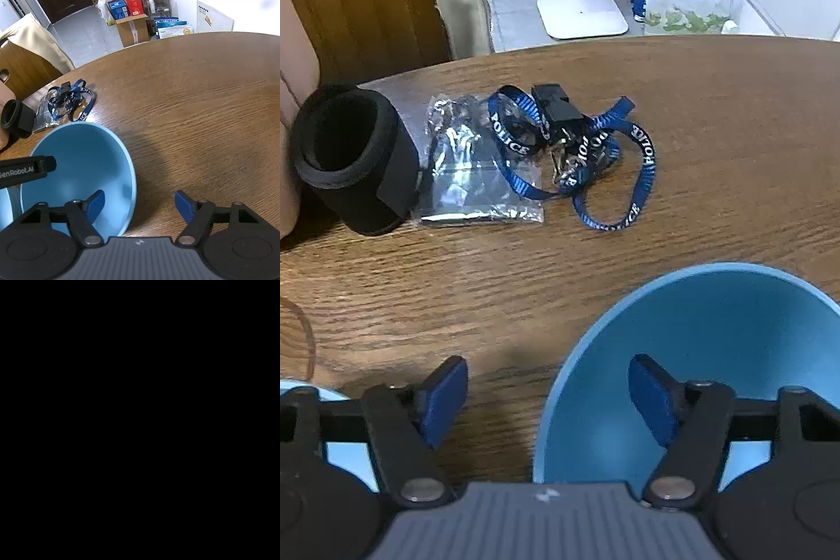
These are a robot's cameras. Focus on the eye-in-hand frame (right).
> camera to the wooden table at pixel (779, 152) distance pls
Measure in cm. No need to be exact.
27 cm.
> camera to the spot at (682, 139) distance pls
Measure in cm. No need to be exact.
27 cm.
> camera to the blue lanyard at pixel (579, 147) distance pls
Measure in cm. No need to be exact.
25 cm.
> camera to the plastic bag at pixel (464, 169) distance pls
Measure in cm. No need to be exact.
25 cm.
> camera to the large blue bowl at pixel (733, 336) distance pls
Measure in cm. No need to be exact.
19 cm.
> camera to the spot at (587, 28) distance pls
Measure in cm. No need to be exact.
138 cm.
